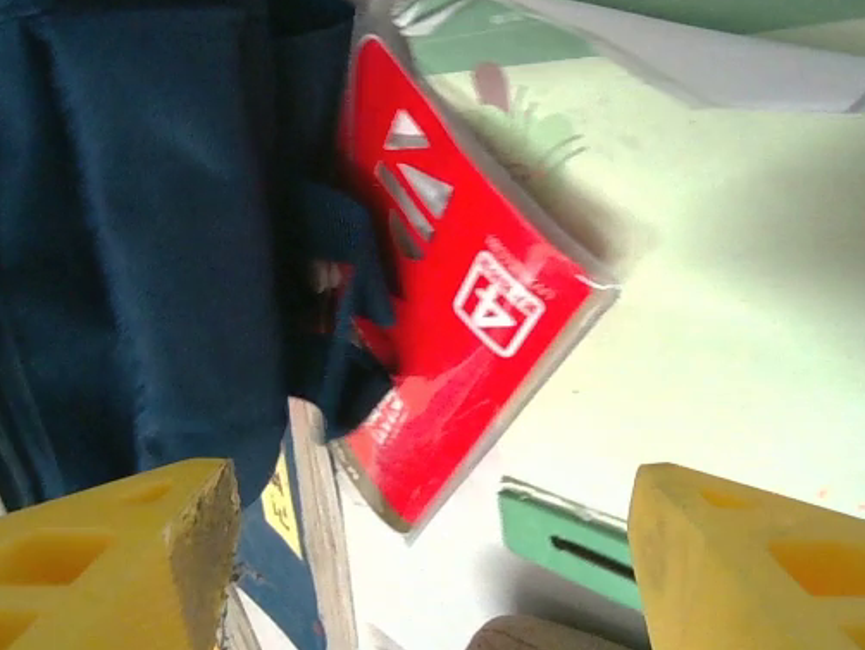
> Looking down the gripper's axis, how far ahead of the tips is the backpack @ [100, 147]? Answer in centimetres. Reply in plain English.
Depth-wise, along the approach, the backpack @ [100, 147] lies in front of the fingers by 5.8 centimetres.
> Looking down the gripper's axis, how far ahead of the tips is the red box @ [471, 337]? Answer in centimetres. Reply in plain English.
Depth-wise, along the approach, the red box @ [471, 337] lies in front of the fingers by 6.1 centimetres.
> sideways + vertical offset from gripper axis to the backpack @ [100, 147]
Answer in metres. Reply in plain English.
To center the backpack @ [100, 147] on the tool axis, the gripper moves 0.066 metres to the left and 0.031 metres up.
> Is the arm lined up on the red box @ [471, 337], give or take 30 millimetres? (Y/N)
Y.
